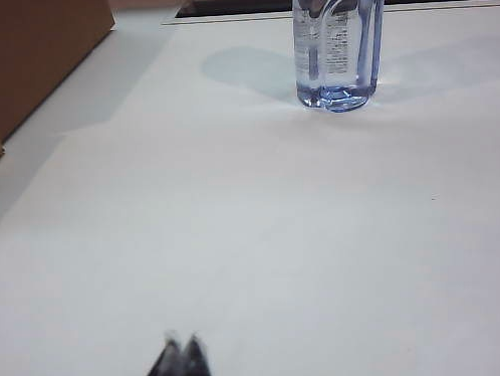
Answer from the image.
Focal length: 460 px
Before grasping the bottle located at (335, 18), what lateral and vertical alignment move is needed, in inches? right: 3.0 inches / up: 0.3 inches
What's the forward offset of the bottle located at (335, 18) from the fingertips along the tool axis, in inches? approx. 9.9 inches
